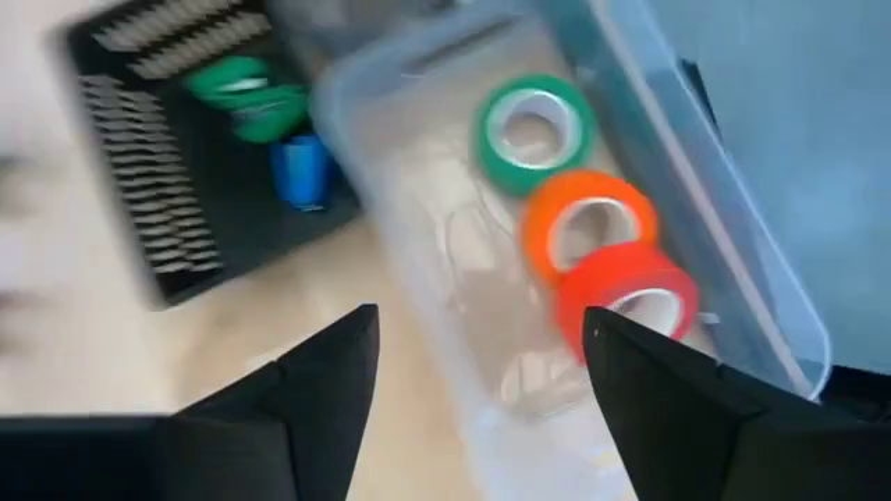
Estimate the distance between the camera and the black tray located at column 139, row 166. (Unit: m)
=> 0.236m
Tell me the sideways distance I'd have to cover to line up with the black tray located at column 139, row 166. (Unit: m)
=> 0.171m left
